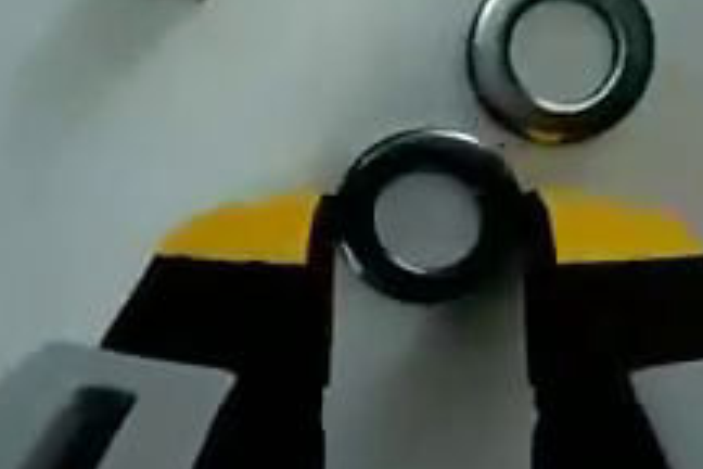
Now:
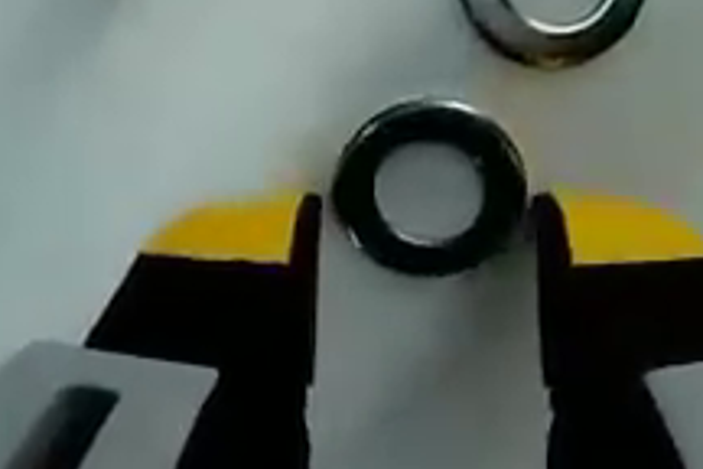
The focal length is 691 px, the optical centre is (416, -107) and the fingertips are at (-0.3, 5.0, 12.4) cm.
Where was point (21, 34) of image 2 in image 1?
[30, 83]
